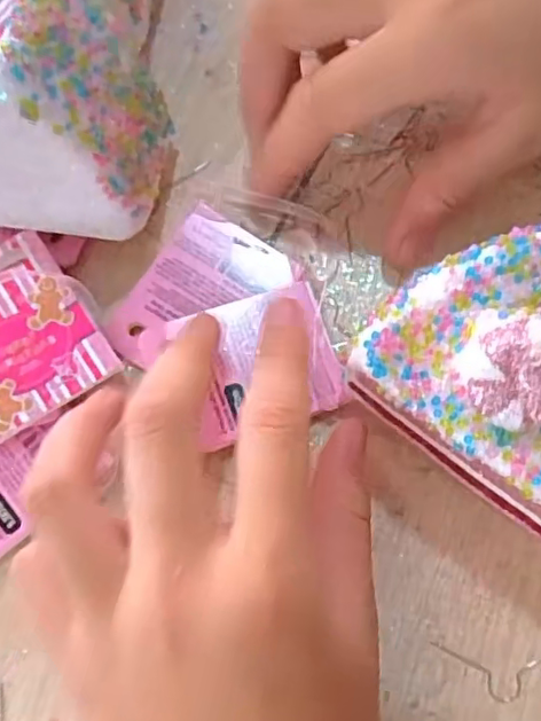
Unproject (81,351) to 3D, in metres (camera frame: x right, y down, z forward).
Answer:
(-0.060, -0.002, 0.222)

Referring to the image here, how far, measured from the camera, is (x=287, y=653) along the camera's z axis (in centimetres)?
14.5

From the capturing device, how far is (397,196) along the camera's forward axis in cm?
24.4

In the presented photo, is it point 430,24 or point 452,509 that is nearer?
point 430,24

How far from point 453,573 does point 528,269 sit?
9.4 centimetres

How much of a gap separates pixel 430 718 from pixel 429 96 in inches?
7.16

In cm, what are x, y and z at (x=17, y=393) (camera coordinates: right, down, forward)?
(-7.9, 1.1, 21.8)

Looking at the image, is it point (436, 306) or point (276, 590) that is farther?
point (436, 306)

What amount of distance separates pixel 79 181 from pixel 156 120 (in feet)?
0.13

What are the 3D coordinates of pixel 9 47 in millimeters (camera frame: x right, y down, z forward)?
(-66, -79, 185)

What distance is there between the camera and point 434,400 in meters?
0.17

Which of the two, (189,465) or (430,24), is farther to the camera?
(430,24)

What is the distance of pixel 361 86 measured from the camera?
7.78 inches

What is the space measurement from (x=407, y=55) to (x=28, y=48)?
0.332ft

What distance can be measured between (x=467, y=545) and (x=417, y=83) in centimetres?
13.8

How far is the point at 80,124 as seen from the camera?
0.650 ft

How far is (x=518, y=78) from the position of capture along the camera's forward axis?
0.639 ft

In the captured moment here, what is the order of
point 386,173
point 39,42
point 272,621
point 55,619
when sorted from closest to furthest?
point 272,621, point 55,619, point 39,42, point 386,173

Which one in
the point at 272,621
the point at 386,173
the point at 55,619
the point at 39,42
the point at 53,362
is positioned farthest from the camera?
the point at 386,173

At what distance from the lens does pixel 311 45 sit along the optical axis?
210 millimetres

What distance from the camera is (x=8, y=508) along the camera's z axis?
0.21 m

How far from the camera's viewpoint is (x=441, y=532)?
206mm

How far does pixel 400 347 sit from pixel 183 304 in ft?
0.28
